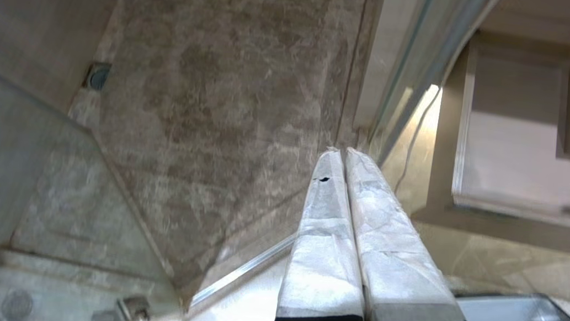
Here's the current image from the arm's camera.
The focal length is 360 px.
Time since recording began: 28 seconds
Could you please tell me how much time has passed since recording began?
28 seconds
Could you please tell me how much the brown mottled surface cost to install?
I'm sorry, but the price of that surface can't be determined from a photo.
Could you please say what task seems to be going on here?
The task isn't clear from this photo, though the setting looks like a bathroom with a glass-panelled area.
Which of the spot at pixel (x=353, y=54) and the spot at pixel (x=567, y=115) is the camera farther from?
The spot at pixel (x=353, y=54)
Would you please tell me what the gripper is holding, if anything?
Nothing that can be seen.
